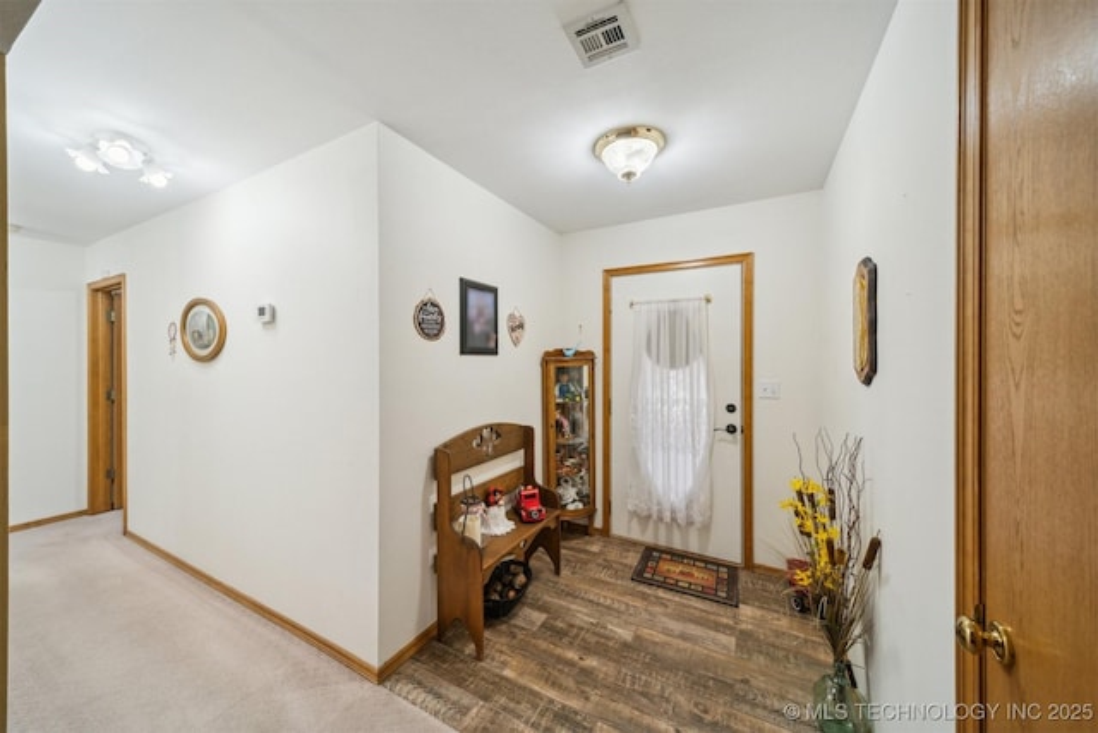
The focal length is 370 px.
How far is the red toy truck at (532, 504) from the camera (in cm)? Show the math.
Edges: (530, 485), (530, 523)
Actual size: about 25.1 cm
Apparent size = 523 - 485 = 38 px
Distance = focal length * actual size / apparent size = 370 * 25.1 / 38 = 244.4 cm
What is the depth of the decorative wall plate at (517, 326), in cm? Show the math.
Edges: (513, 310), (517, 347)
Actual size: about 27.0 cm
Apparent size = sqrt((517 - 513)^2 + (347 - 310)^2) = 37 px
Distance = focal length * actual size / apparent size = 370 * 27.0 / 37 = 270.0 cm
